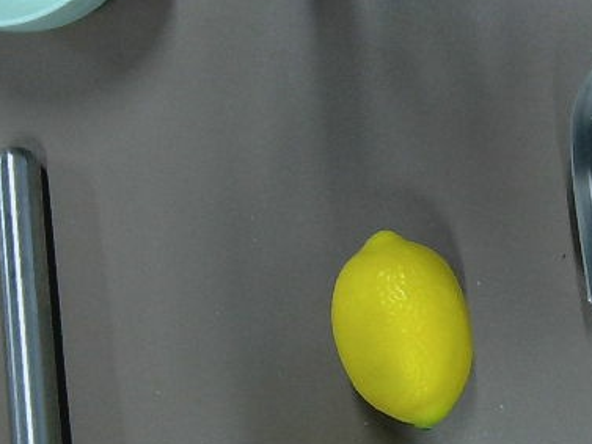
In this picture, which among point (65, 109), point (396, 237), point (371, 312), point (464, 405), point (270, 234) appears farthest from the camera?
point (65, 109)

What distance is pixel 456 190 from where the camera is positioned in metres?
0.372

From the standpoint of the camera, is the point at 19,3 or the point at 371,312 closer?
the point at 371,312

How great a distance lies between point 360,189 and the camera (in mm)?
384

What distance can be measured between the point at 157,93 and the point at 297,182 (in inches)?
3.71

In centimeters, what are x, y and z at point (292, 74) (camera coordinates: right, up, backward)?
(-0.1, 8.0, -39.7)

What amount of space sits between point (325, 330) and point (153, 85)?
0.545 ft

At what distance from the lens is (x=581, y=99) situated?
12.96 inches

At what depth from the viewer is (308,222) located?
389 millimetres

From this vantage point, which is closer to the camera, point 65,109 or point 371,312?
point 371,312

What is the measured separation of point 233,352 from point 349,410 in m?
0.069

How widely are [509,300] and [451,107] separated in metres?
0.105

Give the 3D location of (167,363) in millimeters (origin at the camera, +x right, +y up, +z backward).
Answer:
(-69, -76, -403)

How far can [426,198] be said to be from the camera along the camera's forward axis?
376mm

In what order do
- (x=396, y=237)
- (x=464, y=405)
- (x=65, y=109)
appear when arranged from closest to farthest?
(x=396, y=237) → (x=464, y=405) → (x=65, y=109)

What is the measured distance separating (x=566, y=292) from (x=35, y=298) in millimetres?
279

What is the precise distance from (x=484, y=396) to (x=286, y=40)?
0.711ft

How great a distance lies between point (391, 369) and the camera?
0.317 m

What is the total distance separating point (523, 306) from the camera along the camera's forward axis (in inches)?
14.20

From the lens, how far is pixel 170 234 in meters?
0.407

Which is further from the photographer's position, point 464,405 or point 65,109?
point 65,109

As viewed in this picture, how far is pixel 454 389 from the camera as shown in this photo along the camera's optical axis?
0.323 meters

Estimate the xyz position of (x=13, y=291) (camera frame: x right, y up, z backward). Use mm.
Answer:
(-149, -37, -404)
